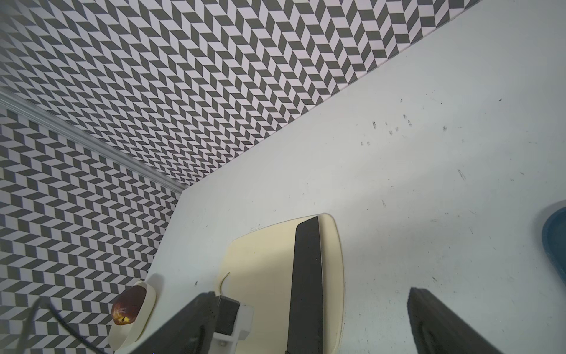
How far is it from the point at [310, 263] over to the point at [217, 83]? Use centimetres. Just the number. 47.1
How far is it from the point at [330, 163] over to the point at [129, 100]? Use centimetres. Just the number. 59.4
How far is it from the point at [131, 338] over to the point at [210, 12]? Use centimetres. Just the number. 72.6
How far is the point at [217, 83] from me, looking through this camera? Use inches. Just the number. 20.3
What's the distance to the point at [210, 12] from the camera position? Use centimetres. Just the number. 40.1
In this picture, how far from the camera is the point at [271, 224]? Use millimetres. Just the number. 394
